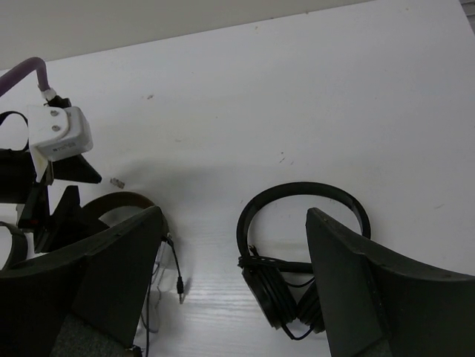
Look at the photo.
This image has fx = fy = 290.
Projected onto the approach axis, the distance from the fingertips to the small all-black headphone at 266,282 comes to 0.024 m.
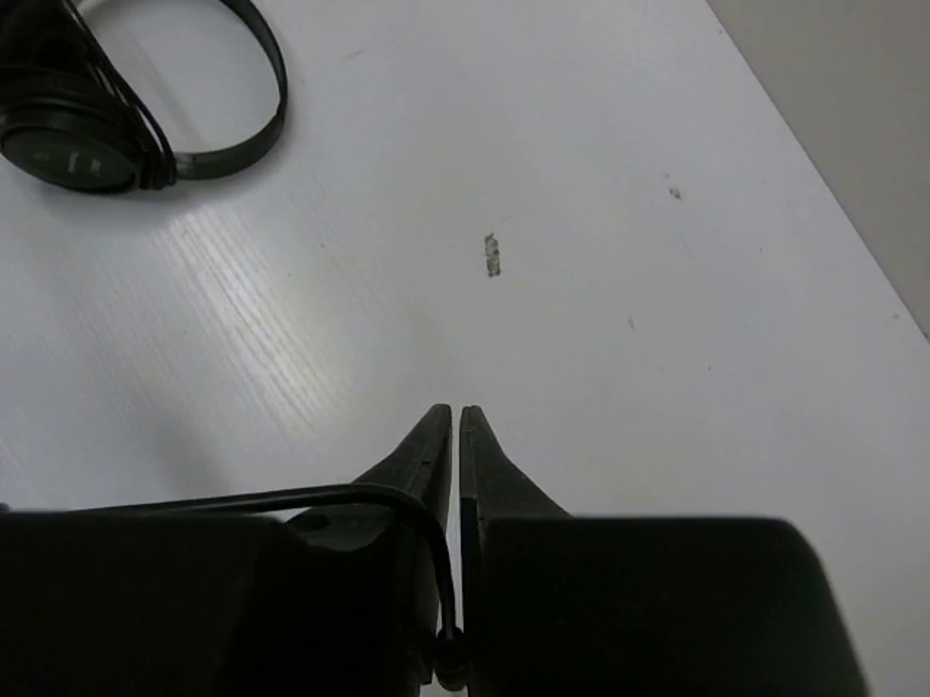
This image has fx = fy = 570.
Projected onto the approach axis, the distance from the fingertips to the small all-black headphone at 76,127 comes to 0.187 m.
